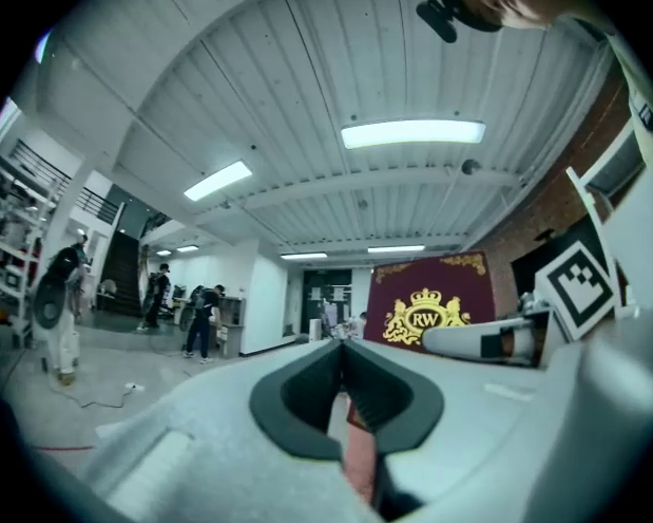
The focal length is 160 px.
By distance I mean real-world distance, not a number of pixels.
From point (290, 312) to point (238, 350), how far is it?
1996 millimetres

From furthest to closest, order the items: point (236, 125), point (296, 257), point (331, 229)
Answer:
point (296, 257)
point (331, 229)
point (236, 125)

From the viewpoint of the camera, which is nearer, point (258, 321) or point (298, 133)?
point (298, 133)

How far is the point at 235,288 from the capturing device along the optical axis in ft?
11.20

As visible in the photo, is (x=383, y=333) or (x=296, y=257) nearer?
(x=383, y=333)

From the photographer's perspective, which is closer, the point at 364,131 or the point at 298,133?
the point at 364,131

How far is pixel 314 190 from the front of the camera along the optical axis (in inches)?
78.55

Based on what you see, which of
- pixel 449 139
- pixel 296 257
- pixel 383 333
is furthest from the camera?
pixel 296 257

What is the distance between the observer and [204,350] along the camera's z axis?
2.29 m

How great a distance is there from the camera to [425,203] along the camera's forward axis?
7.292ft

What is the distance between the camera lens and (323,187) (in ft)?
6.37

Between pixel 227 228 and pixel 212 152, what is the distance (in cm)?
218.3

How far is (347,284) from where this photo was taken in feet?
15.08

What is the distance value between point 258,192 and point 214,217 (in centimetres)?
112.3

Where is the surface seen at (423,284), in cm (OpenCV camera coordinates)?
(11.1, 2.7, 16.3)

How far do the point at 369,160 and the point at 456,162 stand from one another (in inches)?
42.70

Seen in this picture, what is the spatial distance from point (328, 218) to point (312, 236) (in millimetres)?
866

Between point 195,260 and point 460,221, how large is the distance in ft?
22.31

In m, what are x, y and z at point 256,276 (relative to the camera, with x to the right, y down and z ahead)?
(-1.623, 0.344, 3.560)

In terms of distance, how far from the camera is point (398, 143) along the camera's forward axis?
4.471ft

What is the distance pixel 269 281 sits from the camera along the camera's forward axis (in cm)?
398.7

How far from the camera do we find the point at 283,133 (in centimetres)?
137.3

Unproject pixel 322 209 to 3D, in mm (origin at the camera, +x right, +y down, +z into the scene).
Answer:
(-77, -900, 2691)
